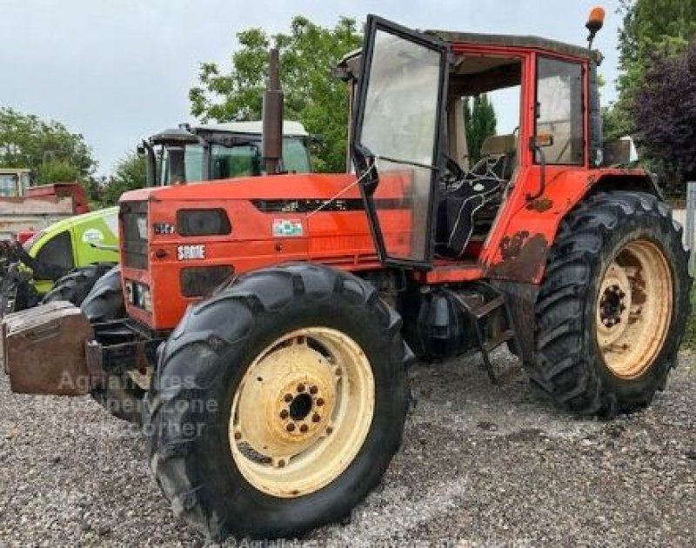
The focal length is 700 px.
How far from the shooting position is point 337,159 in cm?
1509

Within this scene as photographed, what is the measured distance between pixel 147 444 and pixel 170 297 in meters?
0.81

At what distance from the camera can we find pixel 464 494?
133 inches

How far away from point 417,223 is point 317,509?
1647mm

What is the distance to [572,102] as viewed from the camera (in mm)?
4578

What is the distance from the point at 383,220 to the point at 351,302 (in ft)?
2.63

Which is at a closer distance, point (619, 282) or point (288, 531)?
point (288, 531)

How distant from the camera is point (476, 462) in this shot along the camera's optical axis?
378cm

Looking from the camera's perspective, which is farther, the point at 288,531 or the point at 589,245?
the point at 589,245

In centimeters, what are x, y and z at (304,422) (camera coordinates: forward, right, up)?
(314, -20, -66)

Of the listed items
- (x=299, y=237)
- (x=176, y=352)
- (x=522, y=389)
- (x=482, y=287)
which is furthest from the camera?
(x=522, y=389)

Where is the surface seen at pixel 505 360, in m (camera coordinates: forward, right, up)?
(5.88, 1.31, -0.72)

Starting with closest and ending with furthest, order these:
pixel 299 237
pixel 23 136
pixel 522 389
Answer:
pixel 299 237
pixel 522 389
pixel 23 136

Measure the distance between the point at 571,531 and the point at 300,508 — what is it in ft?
3.84

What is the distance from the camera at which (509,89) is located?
4.69m

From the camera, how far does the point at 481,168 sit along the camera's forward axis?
16.0 feet

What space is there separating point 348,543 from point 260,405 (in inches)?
27.0

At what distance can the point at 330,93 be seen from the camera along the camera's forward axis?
1716 cm

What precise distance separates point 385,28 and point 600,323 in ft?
7.61

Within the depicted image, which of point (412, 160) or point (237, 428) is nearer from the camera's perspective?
point (237, 428)

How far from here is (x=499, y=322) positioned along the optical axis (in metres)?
4.33

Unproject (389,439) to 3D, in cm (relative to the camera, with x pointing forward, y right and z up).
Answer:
(325, 19, -77)

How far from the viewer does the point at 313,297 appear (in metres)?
2.99
